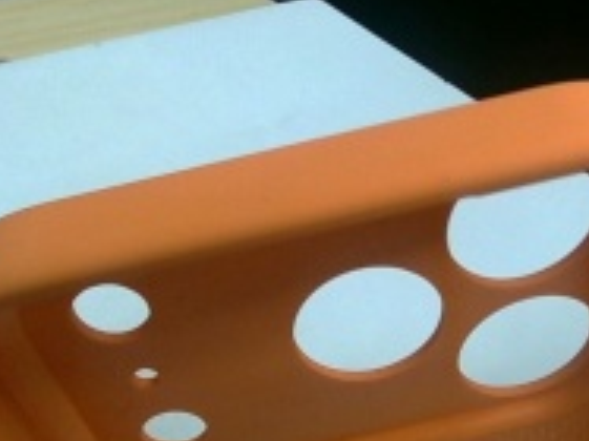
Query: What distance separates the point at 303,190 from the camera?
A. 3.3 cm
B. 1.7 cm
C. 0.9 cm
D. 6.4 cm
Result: D.
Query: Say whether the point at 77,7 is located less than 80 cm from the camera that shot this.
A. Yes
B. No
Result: A.
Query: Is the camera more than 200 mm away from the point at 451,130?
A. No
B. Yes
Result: A.
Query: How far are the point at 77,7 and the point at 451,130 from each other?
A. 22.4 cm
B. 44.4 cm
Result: B.
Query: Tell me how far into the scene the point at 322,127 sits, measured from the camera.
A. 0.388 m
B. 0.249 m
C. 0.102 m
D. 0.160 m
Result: A.
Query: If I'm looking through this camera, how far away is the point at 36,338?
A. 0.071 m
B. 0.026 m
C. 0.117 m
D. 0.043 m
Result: A.
